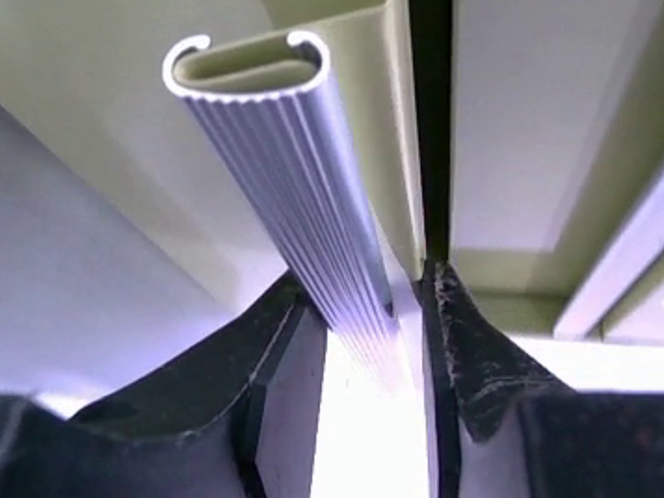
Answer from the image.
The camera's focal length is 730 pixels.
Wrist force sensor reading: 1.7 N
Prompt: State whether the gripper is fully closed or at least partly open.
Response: At least partly open

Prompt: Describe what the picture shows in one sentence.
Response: A close-up from a gripper's camera shows a ribbed, silvery metal channel with curled edges between two dark gripper fingers, with pale cream panels behind it.

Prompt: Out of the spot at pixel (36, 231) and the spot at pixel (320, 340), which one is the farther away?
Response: spot at pixel (36, 231)

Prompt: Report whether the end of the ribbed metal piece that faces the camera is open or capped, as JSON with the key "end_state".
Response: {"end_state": "open"}

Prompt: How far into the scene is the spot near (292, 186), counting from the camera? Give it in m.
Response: 0.081

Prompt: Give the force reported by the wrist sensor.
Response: 1.7 N

